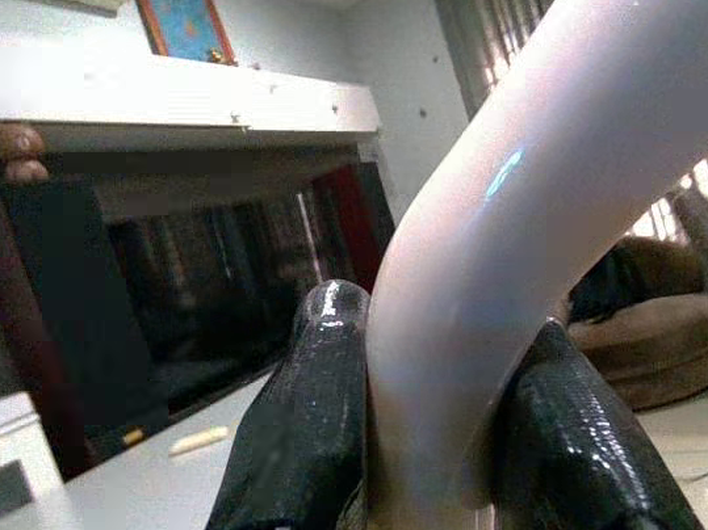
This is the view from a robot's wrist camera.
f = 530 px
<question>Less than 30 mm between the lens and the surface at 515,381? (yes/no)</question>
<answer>no</answer>
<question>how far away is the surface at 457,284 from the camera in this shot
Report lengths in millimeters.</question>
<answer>61 mm</answer>
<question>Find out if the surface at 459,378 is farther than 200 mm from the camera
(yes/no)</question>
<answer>no</answer>
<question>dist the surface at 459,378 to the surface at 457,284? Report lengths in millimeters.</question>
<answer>12 mm</answer>
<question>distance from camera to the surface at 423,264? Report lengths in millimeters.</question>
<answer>63 mm</answer>
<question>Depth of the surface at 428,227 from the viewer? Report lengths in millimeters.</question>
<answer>64 mm</answer>
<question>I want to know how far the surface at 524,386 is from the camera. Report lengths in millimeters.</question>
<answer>62 mm</answer>
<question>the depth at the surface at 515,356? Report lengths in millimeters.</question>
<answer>63 mm</answer>
